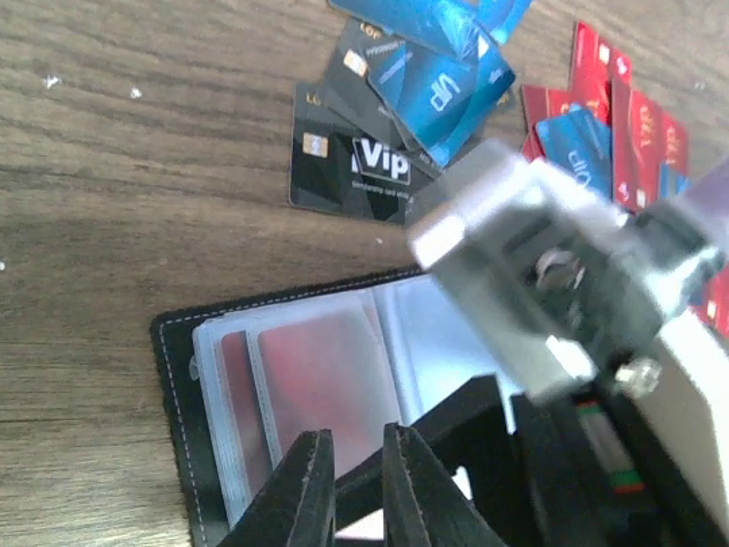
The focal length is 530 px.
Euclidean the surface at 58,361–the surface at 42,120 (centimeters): 7.7
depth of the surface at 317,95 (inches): 8.7
